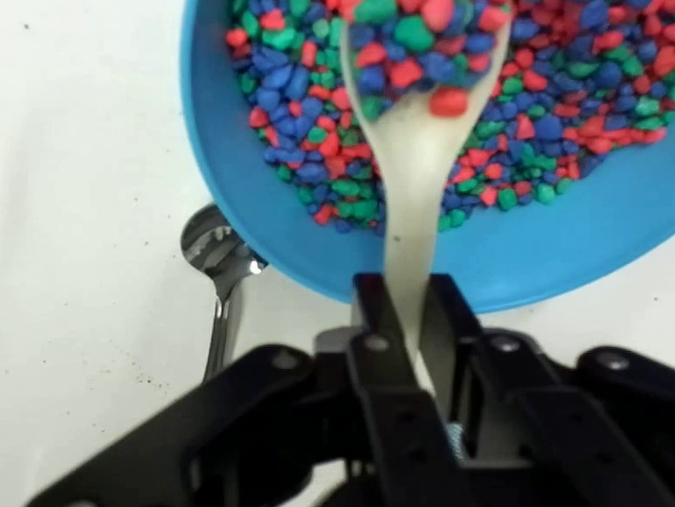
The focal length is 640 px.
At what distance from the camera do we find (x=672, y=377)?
0.400 feet

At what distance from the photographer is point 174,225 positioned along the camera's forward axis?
0.912 ft

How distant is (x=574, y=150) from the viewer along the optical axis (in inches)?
9.32

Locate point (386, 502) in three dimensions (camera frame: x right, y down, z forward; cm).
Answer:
(0.6, 3.0, 7.8)

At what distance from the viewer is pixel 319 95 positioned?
0.647ft

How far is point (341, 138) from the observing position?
0.210 meters

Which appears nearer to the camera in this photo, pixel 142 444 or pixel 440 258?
pixel 142 444

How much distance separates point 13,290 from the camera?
28.9 cm

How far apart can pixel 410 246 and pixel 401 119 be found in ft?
0.102

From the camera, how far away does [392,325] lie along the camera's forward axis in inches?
5.52

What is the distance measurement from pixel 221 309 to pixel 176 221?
0.051 metres

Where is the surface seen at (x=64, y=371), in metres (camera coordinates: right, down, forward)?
(-0.144, 0.063, 0.330)

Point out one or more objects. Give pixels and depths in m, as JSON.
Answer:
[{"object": "pale spoon", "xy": [413, 176], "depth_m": 0.154}, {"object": "metal spoon", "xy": [213, 248], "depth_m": 0.274}]

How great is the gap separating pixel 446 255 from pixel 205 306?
12.6 centimetres

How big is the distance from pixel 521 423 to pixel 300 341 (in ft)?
0.790

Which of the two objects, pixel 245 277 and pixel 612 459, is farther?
pixel 245 277

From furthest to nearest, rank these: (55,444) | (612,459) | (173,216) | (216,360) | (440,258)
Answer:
(55,444) > (216,360) > (173,216) > (440,258) > (612,459)

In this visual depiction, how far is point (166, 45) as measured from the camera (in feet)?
0.743
